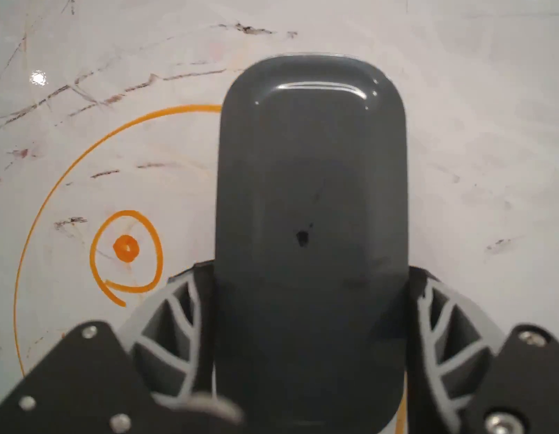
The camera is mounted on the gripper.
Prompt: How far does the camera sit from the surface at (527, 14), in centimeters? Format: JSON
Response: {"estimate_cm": 12}

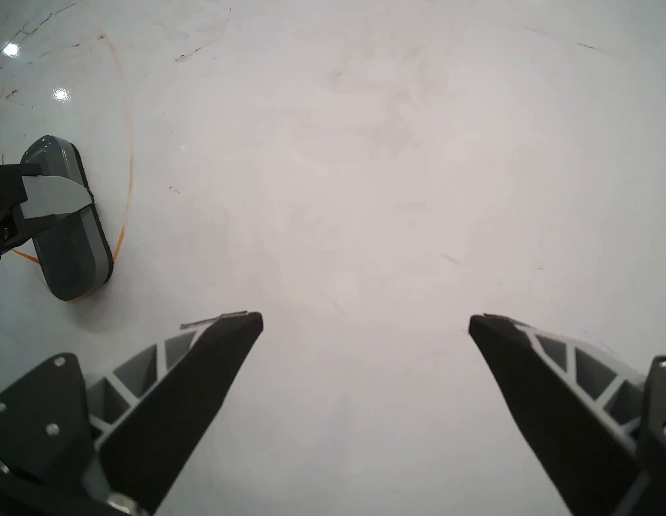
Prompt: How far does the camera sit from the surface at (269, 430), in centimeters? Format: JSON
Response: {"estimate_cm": 24}

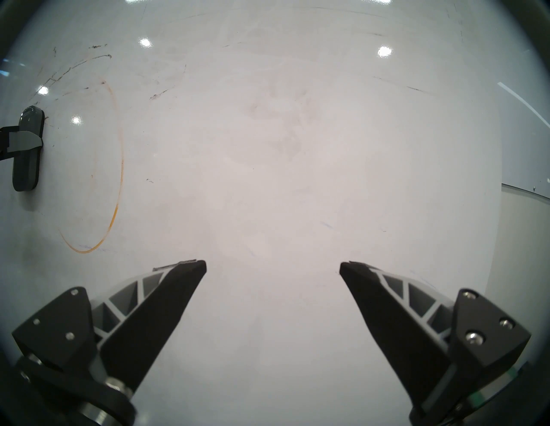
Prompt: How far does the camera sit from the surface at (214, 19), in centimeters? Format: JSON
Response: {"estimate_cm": 21}

